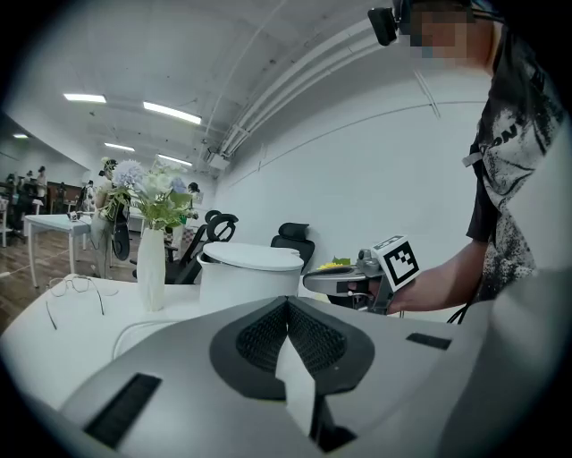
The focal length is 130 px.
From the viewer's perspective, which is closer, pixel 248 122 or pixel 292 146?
pixel 292 146

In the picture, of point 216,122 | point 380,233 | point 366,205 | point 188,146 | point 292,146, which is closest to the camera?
point 380,233

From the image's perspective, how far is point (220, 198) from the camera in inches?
178.83

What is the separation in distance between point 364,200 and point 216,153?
4001 mm

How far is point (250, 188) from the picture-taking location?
252.4cm

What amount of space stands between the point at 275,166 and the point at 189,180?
4.859 meters

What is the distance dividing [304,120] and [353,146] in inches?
41.35

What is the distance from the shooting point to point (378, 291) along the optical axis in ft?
0.559

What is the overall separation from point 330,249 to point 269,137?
2.431 metres

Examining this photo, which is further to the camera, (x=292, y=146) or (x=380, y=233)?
(x=292, y=146)

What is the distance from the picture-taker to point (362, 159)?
94.9cm

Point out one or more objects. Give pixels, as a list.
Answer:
- kettle (250, 273)

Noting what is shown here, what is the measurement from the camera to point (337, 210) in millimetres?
1083

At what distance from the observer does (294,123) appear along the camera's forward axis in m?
1.767

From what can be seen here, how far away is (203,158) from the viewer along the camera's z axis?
384.5 cm

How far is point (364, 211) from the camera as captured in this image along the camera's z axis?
0.910m

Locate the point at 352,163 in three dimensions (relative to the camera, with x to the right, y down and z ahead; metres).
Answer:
(0.568, -0.568, 1.016)

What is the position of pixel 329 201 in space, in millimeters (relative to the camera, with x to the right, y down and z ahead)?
(386, -250, 1156)
